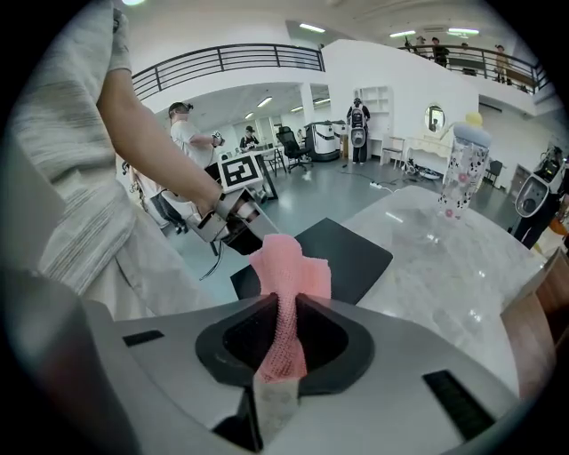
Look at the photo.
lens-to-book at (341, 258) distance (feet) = 0.6
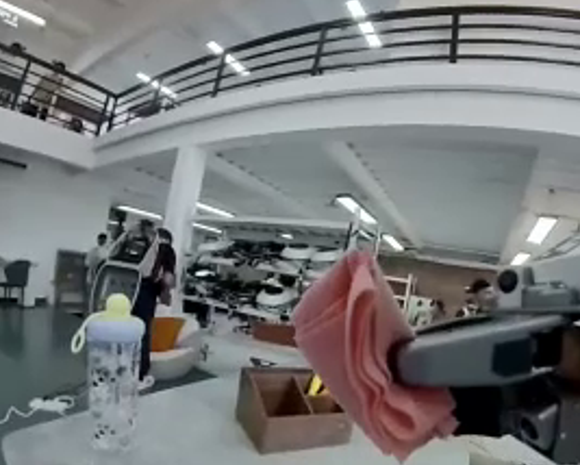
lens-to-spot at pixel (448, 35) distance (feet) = 9.0
